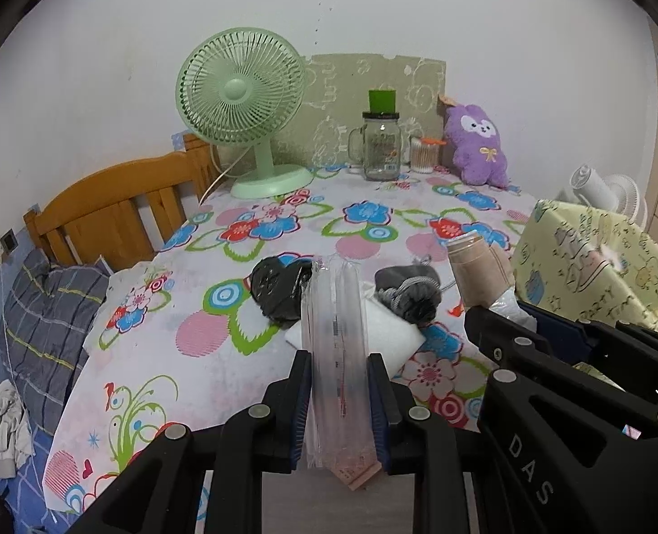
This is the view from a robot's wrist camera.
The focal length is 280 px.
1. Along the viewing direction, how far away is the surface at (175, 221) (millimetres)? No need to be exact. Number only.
685
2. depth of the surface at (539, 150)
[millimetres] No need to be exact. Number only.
585
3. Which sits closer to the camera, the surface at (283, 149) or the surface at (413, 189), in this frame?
surface at (413, 189)
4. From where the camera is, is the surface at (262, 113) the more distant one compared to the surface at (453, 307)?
yes
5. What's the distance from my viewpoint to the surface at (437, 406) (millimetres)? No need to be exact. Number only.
162
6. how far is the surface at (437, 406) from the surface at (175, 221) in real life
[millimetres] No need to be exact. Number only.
760
